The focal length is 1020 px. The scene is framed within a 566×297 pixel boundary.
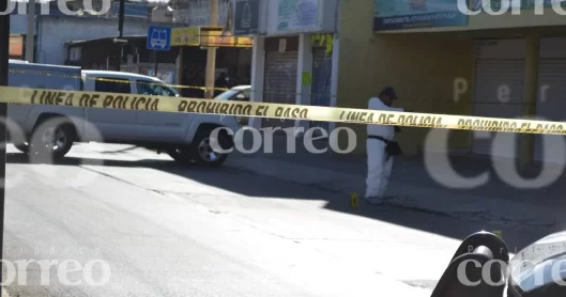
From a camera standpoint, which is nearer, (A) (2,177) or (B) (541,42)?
(A) (2,177)

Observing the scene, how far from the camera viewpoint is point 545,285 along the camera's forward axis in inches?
160

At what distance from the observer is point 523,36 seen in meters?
22.5

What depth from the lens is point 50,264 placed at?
9061 mm

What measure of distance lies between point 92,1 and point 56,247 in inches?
1710

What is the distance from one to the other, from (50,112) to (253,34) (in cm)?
971

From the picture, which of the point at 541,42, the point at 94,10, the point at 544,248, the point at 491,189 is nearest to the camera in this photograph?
the point at 544,248

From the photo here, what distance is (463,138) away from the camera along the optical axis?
83.3 ft

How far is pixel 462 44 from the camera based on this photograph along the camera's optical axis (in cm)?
2547

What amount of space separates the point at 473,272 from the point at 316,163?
18.5m

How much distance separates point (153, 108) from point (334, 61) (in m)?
18.3

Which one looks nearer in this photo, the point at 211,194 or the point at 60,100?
the point at 60,100

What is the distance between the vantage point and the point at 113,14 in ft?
201

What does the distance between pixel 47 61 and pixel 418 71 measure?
1344 inches

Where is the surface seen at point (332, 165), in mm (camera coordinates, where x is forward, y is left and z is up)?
(22488, -1085, -365)

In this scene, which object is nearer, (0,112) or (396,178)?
(0,112)

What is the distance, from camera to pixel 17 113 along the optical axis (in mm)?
19946

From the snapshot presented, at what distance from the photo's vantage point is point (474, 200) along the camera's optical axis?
16.5 m

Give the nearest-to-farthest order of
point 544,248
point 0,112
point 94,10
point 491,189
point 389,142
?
1. point 544,248
2. point 0,112
3. point 389,142
4. point 491,189
5. point 94,10

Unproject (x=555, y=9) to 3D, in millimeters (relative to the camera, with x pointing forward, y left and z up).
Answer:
(18252, -4885, 2500)

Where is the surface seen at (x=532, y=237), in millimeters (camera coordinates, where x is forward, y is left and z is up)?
(12830, -3133, -1123)

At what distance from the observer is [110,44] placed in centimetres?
4500

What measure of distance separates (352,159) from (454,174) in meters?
3.62
